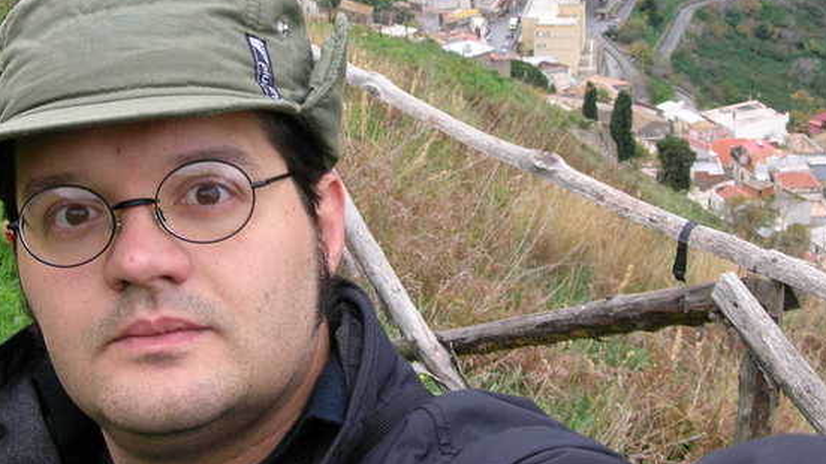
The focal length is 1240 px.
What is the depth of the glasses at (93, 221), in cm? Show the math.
Opposite edges: (11, 227), (293, 176)
Physical size ≈ 14.6 cm
Apparent size = sqrt((293 - 11)^2 + (227 - 176)^2) = 287 px
Depth = focal length * physical size / apparent size = 1240 * 14.6 / 287 = 63.1 cm
